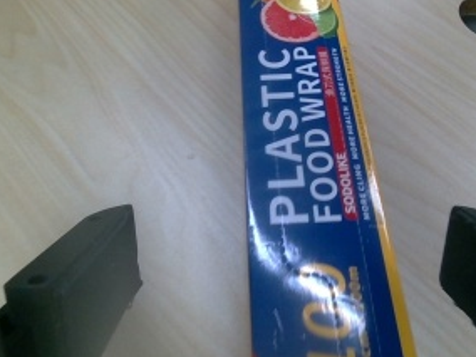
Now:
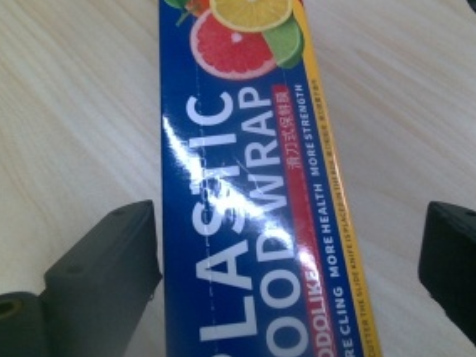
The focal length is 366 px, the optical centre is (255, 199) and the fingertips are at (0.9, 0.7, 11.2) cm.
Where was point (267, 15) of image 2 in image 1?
[314, 5]
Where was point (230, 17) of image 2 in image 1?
[288, 4]
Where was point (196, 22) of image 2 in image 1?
[265, 6]
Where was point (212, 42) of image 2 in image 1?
[275, 19]
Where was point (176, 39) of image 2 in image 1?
[251, 15]
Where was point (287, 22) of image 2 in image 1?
[327, 10]
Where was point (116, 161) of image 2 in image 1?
[187, 111]
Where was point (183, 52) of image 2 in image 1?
[256, 23]
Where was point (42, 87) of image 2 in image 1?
[132, 56]
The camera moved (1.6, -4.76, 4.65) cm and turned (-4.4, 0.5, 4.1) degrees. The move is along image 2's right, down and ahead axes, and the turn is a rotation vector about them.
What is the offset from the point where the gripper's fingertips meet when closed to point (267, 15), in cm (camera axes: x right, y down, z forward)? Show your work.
Same point in image 1: (314, 5)
Lens distortion: small
Corrected for the turn = (314, 5) rotated by (4.4, -0.5, -4.1) degrees = (298, -36)
Parallax in y = -36 − 15 = -51 px
Pixels from centre = -36 − 199 = -235 px
Depth = (focal length × move down − pixels from centre × move ahead) ÷ parallax = (366 × (-4.76) − (-235) × 4.65) ÷ (-51) = (-1742.16 − (-1092.75)) ÷ (-51) = -649.41 ÷ (-51) = 12.7 cm
Right of the camera = (x − centre x) × depth ÷ focal length = (267 − 255) × 12.7 ÷ 366 = 0.4 cm
Down from the camera = (y − centre y) × depth ÷ focal length = (15 − 199) × 12.7 ÷ 366 = -6.4 cm
Offset = (right, down, depth) − fingertips = (0.4, -6.4, 12.7) − (0.9, 0.7, 11.2) = (-0.5, -7.1, 1.5) cm
Between the fingers? no
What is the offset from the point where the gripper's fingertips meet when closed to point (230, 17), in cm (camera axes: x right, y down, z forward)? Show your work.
Same point in image 1: (288, 4)
Lens distortion: small
Corrected for the turn = (288, 4) rotated by (4.4, -0.5, -4.1) degrees = (271, -35)
Parallax in y = -35 − 17 = -52 px
Pixels from centre = -35 − 199 = -234 px
Depth = (focal length × move down − pixels from centre × move ahead) ÷ parallax = (366 × (-4.76) − (-234) × 4.65) ÷ (-52) = (-1742.16 − (-1088.1)) ÷ (-52) = -654.06 ÷ (-52) = 12.6 cm
Right of the camera = (x − centre x) × depth ÷ focal length = (230 − 255) × 12.6 ÷ 366 = -0.9 cm
Down from the camera = (y − centre y) × depth ÷ focal length = (17 − 199) × 12.6 ÷ 366 = -6.3 cm
Offset = (right, down, depth) − fingertips = (-0.9, -6.3, 12.6) − (0.9, 0.7, 11.2) = (-1.8, -7.0, 1.4) cm
Between the fingers? no
